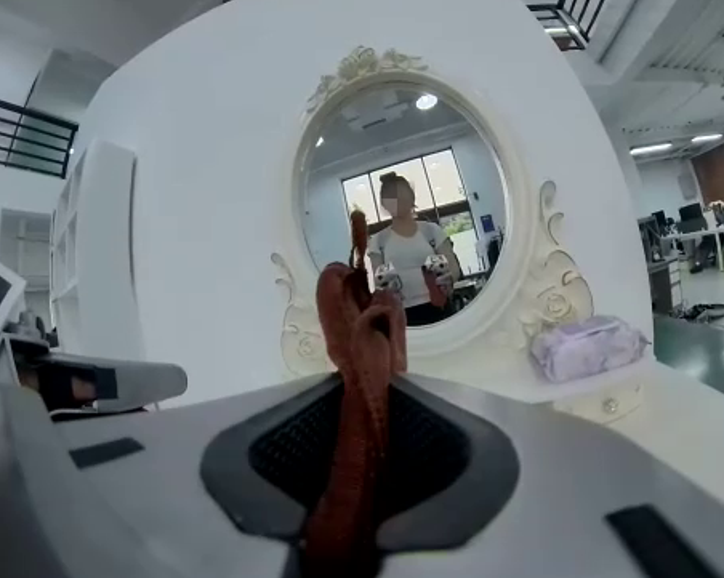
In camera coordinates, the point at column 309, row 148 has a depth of 51.4 cm.
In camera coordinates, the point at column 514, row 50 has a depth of 33.1 cm.
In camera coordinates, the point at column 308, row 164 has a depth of 52.7 cm.
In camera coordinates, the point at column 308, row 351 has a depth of 52.6 cm.
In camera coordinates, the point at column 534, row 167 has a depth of 35.1 cm.
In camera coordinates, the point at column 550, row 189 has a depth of 34.6 cm.
